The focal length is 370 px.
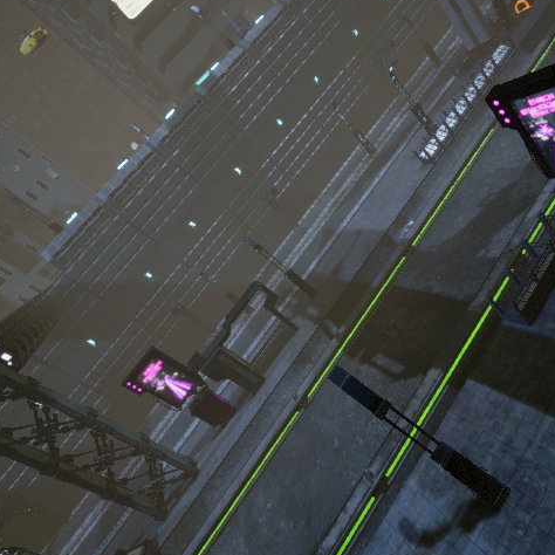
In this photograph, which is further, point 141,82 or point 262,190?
point 141,82

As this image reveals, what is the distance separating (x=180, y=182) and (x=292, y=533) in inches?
1022

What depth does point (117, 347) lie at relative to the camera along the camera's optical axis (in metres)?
31.7

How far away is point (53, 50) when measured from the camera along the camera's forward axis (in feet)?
194

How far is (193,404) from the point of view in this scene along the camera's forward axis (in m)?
21.6

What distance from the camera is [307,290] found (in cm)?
2303

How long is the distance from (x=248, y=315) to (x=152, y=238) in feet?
33.1

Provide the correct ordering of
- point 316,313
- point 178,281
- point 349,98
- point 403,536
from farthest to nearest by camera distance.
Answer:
point 349,98 → point 178,281 → point 316,313 → point 403,536

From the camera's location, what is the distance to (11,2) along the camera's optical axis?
5802 centimetres

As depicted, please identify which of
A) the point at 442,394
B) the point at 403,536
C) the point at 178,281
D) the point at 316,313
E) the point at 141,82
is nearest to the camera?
the point at 403,536

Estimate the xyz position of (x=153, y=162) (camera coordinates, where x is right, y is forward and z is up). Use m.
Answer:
(-9.83, 31.12, 9.40)

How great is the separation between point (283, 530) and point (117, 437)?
9.16 meters

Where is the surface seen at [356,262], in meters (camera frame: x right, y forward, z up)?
(4.84, 22.22, 0.91)

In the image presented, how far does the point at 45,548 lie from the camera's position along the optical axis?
104 feet

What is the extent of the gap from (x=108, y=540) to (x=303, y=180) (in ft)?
99.0

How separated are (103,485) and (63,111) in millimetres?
60872

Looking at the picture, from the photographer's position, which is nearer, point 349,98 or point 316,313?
point 316,313

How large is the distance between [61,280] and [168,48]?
89.3 ft

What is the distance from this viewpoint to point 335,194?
32.6m

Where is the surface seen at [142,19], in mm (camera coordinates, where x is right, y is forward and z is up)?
(-13792, 39291, 26754)

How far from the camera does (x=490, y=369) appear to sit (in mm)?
11435

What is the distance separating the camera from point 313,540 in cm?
1418

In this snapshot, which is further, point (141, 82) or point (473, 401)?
point (141, 82)
